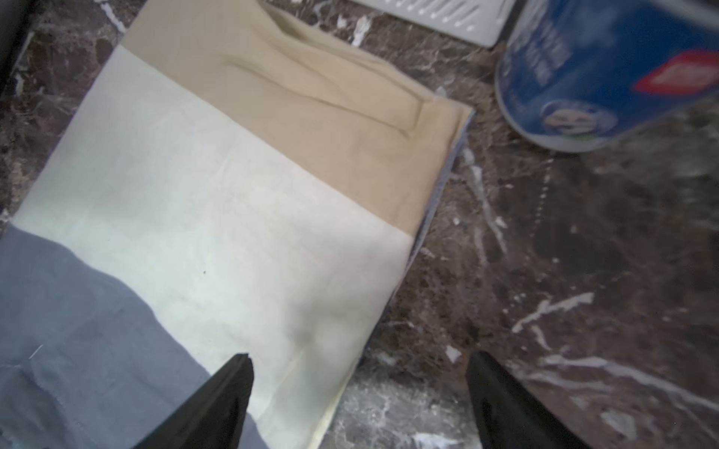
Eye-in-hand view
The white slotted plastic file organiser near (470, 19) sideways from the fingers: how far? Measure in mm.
53 millimetres to the right
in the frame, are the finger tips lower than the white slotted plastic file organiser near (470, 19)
yes
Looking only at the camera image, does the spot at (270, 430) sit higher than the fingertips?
no
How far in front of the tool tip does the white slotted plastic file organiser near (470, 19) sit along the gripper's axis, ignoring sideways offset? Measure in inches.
~3.4 inches
